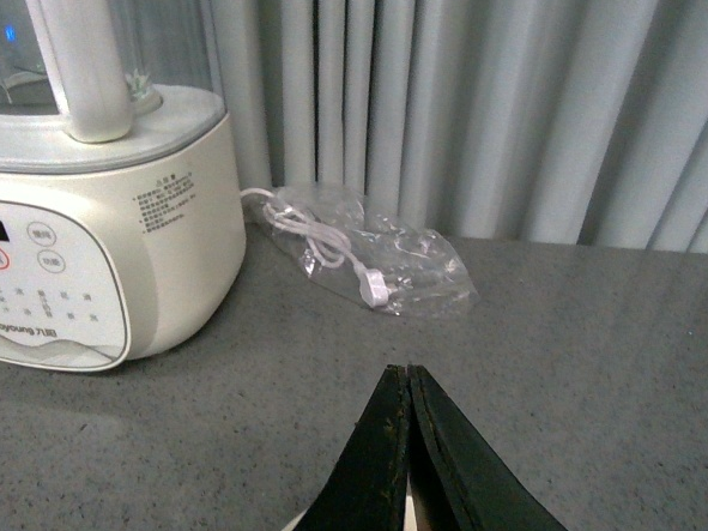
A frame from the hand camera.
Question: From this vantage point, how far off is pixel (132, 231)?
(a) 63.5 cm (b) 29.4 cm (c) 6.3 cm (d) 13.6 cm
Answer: b

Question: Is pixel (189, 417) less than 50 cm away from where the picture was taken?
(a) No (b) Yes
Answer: b

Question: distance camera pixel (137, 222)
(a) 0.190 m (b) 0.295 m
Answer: b

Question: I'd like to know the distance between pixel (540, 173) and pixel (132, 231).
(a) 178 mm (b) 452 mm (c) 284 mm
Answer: b

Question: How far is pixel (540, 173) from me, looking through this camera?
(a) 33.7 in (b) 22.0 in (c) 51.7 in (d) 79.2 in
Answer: b

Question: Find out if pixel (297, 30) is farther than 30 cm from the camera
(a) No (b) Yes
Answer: b

